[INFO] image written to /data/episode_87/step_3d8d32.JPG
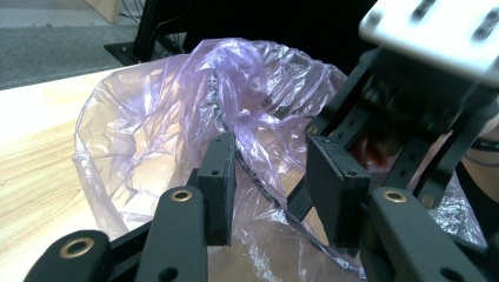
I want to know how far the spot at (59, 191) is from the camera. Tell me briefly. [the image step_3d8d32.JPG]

Close to 11.8in.

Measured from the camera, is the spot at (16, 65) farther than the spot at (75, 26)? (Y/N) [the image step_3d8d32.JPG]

N.

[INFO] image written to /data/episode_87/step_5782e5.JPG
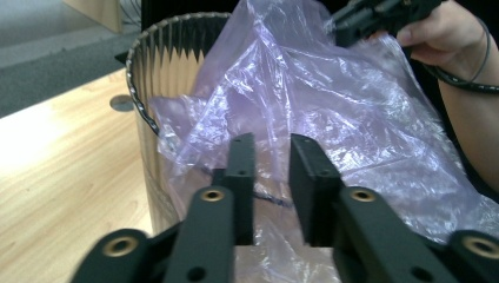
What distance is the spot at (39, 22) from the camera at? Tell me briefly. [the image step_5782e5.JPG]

About 66.6in from the camera.

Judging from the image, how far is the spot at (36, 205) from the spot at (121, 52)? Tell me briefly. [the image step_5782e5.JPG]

About 65.2in.

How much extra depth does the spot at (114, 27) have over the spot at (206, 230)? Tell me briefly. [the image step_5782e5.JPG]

The spot at (114, 27) sits 70.6in further back.

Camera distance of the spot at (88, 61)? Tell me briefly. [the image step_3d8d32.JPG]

Close to 55.7in.

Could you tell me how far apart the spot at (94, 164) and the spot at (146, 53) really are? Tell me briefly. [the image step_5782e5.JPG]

Close to 10.5in.

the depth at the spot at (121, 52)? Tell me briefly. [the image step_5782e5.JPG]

Roughly 67.2in from the viewpoint.

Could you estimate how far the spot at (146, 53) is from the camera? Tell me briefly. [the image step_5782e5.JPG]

I'd say 7.2in.

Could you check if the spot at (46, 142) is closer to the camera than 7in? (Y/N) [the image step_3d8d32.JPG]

N.

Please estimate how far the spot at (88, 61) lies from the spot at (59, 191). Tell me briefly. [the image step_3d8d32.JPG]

Just about 55.0in.

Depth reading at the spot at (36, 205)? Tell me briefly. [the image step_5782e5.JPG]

I'd estimate 12.5in.

